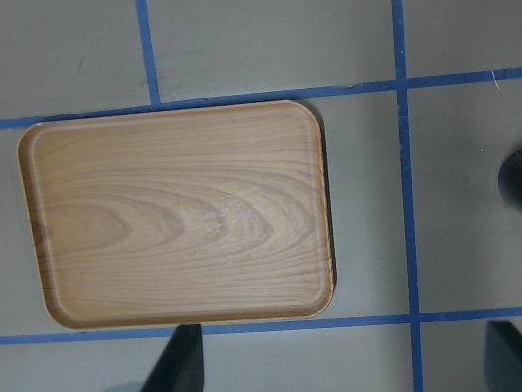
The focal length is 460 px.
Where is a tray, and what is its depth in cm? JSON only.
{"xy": [174, 216], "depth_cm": 48.0}
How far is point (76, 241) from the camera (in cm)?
49.1
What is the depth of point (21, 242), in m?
0.497
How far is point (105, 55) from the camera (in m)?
0.460
